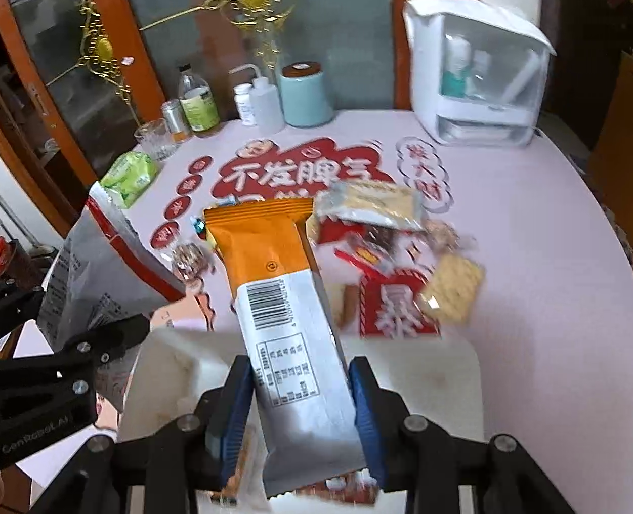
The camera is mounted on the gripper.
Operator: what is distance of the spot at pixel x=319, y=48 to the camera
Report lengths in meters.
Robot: 0.605 meters.
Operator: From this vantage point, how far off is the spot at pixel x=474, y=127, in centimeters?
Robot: 51.2 centimeters.
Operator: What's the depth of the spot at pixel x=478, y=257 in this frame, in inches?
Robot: 15.3 inches.
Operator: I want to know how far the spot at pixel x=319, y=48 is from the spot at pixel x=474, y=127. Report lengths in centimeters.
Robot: 38.6 centimeters.
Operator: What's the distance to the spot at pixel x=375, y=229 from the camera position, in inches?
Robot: 16.0 inches.
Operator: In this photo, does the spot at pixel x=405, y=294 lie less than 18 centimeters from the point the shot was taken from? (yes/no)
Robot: No.
